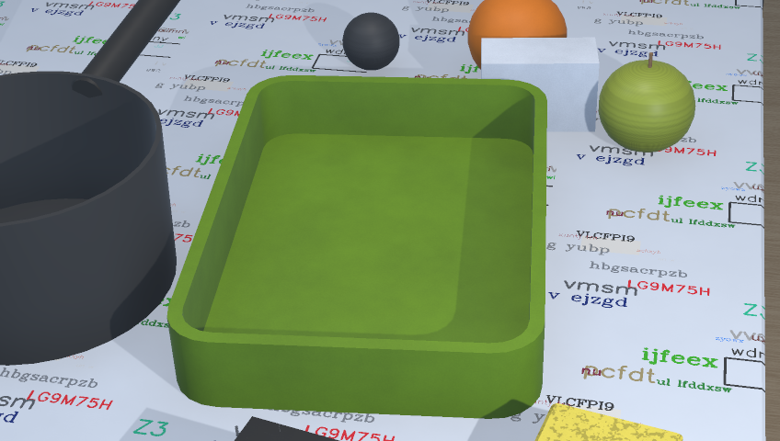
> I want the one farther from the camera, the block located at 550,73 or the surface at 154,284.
The block located at 550,73 is farther.
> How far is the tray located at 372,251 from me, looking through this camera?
It's 85 cm away.
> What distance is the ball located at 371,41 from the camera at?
I'd estimate 102 cm.
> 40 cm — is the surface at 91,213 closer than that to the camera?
No.
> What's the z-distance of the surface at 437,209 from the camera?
That's 89 cm.
